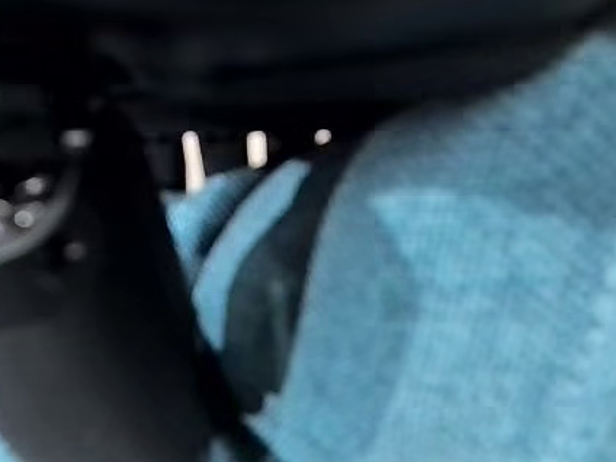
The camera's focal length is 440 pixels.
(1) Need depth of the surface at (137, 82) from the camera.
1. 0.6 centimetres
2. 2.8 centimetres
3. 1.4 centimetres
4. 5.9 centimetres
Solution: 4
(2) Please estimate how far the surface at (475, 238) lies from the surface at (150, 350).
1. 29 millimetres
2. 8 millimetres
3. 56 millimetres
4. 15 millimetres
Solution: 3
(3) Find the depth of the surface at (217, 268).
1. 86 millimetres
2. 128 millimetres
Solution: 1
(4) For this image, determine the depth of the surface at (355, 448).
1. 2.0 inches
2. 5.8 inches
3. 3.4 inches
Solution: 3
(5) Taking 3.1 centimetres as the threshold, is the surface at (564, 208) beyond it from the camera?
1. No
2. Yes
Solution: 2
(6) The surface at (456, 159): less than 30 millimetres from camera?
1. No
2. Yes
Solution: 1
